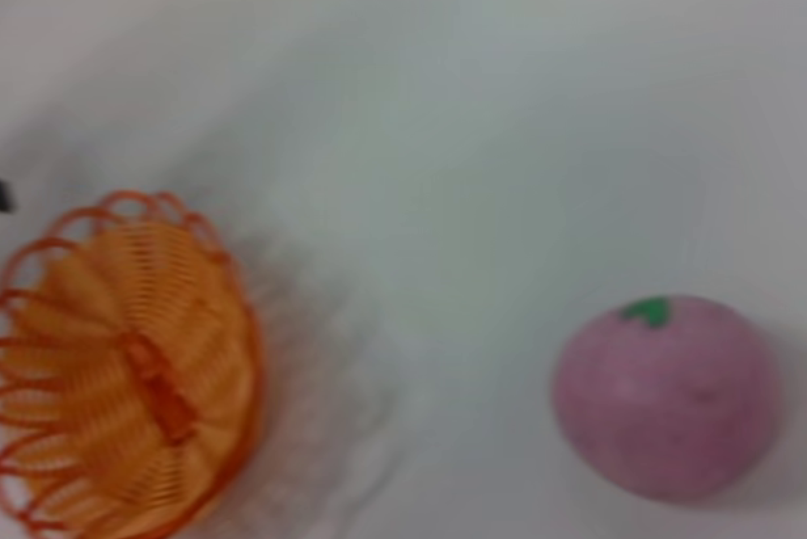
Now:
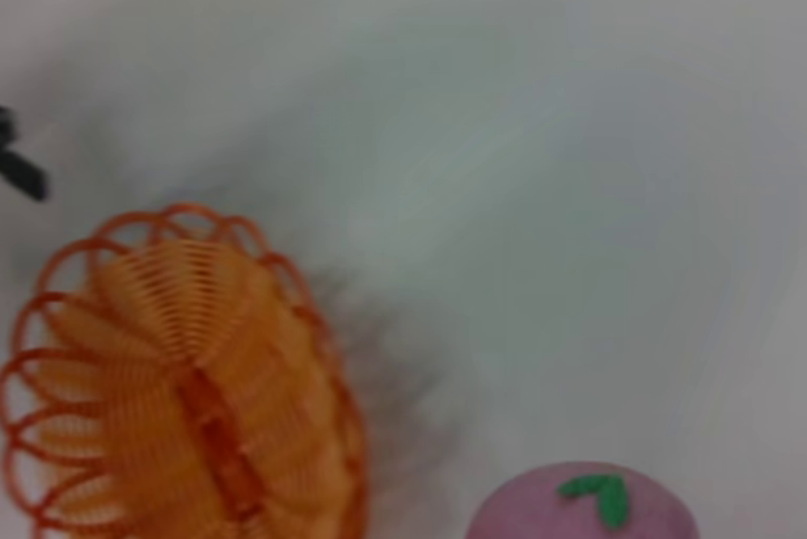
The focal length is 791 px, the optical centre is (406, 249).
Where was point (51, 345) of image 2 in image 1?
[14, 335]
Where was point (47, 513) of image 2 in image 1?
[4, 462]
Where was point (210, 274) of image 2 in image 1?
[147, 252]
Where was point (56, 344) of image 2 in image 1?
[18, 333]
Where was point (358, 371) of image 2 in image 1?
[278, 311]
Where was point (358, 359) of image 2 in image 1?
[278, 302]
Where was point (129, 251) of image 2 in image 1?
[77, 245]
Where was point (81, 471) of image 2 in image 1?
[39, 431]
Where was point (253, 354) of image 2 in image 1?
[186, 312]
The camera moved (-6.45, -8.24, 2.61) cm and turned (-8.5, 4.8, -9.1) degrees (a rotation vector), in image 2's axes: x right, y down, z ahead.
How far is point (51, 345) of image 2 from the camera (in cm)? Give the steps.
In image 1: (14, 335)
Lens distortion: small
Without the rotation = (14, 335) rotated by (8.5, -4.8, 9.1) degrees = (-72, 147)
Parallax in y = 147 - 345 = -198 px
Pixels from centre = 147 - 249 = -102 px
Depth = (focal length * move down - pixels from centre * move ahead) / parallax = (791 * (-8.24) - (-102) * 2.61) / (-198) = (-6517.84 - (-266.22)) / (-198) = -6251.62 / (-198) = 31.6 cm
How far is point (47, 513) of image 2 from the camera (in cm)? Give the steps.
In image 1: (4, 462)
Lens distortion: small
Without the rotation = (4, 462) rotated by (8.5, -4.8, 9.1) degrees = (-93, 275)
Parallax in y = 275 - 513 = -238 px
Pixels from centre = 275 - 249 = 26 px
Depth = (focal length * move down - pixels from centre * move ahead) / parallax = (791 * (-8.24) - 26 * 2.61) / (-238) = (-6517.84 - 67.86) / (-238) = -6585.7 / (-238) = 27.7 cm
